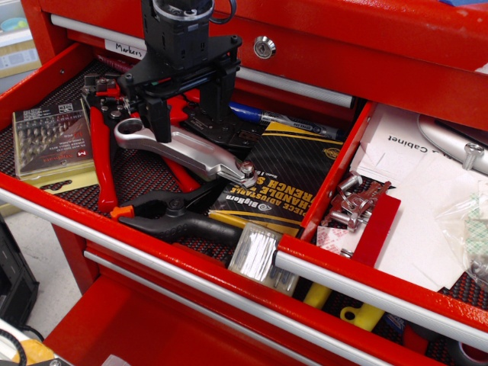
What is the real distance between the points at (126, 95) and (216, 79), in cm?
7.7
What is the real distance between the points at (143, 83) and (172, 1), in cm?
5.9
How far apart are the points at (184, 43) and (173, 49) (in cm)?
0.9
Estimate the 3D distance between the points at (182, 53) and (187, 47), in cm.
0.6
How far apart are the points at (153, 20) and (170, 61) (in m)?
0.029
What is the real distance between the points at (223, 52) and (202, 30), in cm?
3.6
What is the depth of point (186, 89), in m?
0.357
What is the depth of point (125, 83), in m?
0.318
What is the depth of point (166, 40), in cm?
31.7
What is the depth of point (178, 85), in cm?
34.9
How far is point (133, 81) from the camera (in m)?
0.320
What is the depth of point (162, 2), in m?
0.299
